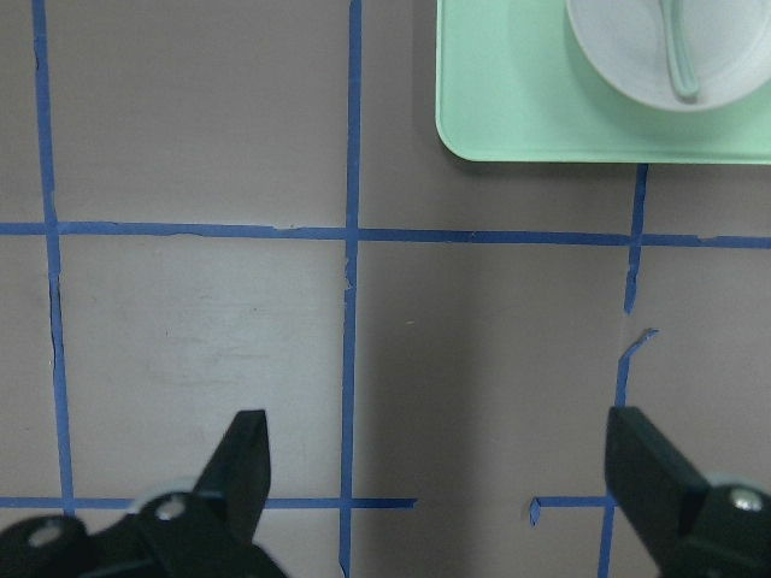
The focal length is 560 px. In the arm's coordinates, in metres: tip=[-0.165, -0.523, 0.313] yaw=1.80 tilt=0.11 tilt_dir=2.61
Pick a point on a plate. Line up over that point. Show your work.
Plate: at (619, 33)
Where the gripper would land: (390, 286)
Offset right in the image ≈ 0.180 m
Offset up in the image ≈ 0.197 m
Image right, in the arm's axes = (cos(yaw), sin(yaw)) = (cos(1.80), sin(1.80)) = (-0.227, 0.974)
Image up, in the arm's axes = (-sin(yaw), cos(yaw)) = (-0.974, -0.227)
Move = offset right * image right + offset up * image up = 0.180 * (-0.227, 0.974) + 0.197 * (-0.974, -0.227) = (-0.233, 0.131) m
New position = tip + move = (-0.165, -0.523) + (-0.233, 0.131) = (-0.398, -0.392) m
Distance to move = sqrt((-0.233)^2 + 0.131^2) = 0.267 m
Lined up already (within 0.02 m)? 0.267 >= 0.02, so no
